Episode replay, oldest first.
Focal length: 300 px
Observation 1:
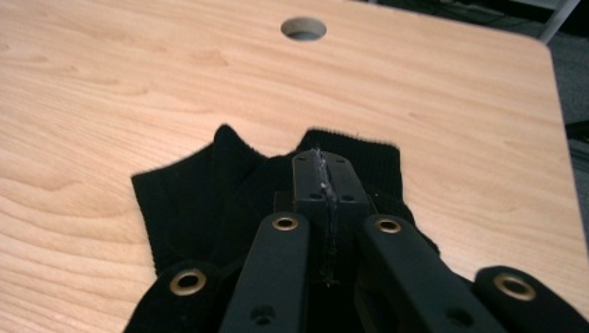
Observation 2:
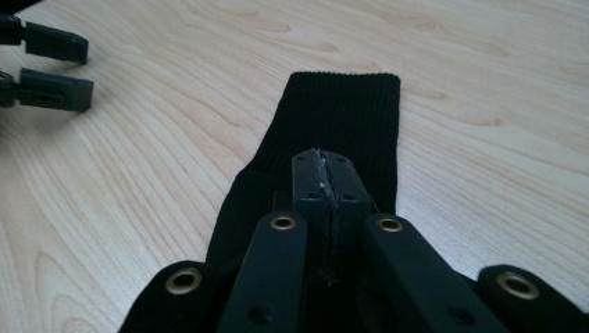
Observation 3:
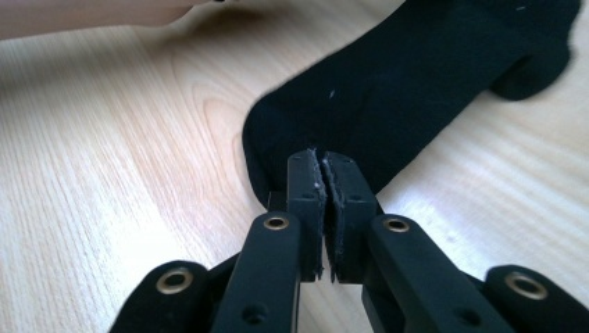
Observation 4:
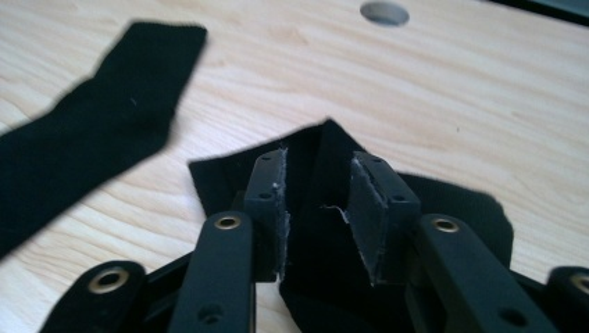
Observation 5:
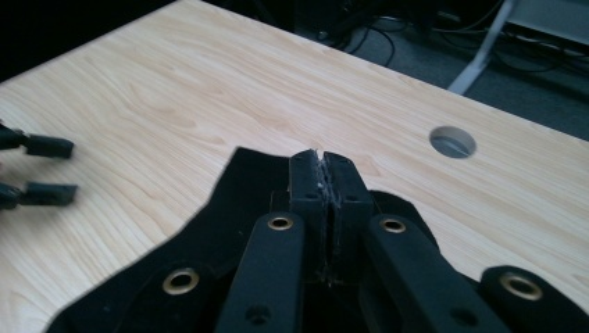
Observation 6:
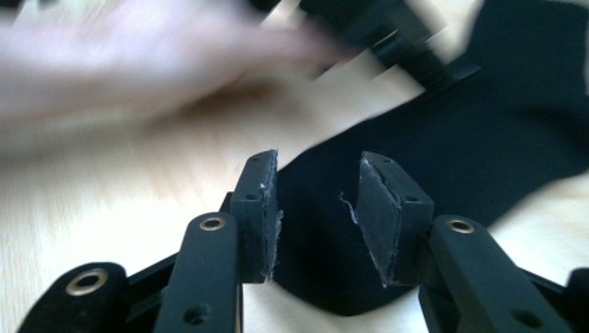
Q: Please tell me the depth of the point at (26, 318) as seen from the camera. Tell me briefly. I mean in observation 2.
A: Roughly 143 millimeters from the viewpoint.
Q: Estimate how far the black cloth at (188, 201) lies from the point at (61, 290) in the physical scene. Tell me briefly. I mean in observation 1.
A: 81 millimeters
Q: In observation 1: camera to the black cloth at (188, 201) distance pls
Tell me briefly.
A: Roughly 196 millimeters from the viewpoint.
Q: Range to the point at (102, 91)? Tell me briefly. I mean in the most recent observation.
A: Looks like 160 millimeters.
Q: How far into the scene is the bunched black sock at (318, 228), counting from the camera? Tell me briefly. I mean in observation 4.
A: About 137 millimeters from the camera.
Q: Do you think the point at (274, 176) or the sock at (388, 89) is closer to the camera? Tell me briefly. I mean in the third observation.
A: I'd say the point at (274, 176).
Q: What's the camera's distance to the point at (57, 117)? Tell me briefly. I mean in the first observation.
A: Looks like 243 millimeters.
